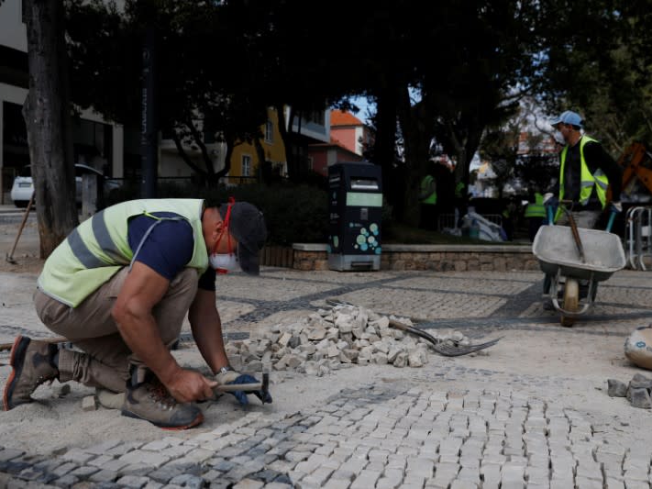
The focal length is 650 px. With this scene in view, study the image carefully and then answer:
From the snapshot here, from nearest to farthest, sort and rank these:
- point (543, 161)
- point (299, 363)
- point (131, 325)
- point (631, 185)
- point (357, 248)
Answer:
point (131, 325) < point (299, 363) < point (357, 248) < point (631, 185) < point (543, 161)

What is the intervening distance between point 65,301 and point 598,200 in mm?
5445

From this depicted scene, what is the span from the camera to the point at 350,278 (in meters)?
9.68

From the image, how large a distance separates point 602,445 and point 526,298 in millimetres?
5443

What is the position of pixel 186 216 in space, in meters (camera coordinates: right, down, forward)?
(-0.63, -0.13, 2.99)

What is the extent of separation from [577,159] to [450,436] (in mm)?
4565

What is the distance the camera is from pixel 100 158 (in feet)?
110

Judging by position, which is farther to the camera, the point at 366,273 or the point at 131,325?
the point at 366,273

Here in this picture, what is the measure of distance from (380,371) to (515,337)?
1.97 m

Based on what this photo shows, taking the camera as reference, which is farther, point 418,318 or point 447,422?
point 418,318

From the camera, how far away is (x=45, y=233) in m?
9.33

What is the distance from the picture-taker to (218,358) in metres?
3.58

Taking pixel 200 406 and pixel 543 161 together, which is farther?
pixel 543 161

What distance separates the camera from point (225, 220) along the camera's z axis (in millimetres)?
3028

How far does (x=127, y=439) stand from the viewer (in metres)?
2.81

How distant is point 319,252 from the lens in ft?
34.8

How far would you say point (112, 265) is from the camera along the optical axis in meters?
3.02

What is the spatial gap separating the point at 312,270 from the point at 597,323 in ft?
16.3

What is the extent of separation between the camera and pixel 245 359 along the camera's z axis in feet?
14.3

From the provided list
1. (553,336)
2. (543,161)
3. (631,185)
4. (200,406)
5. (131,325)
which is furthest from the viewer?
(543,161)

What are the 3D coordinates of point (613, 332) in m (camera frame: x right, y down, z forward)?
(2.69, 0.82, 6.07)

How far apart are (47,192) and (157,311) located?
7.08 m

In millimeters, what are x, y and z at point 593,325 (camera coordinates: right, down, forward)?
(2668, 804, 6478)
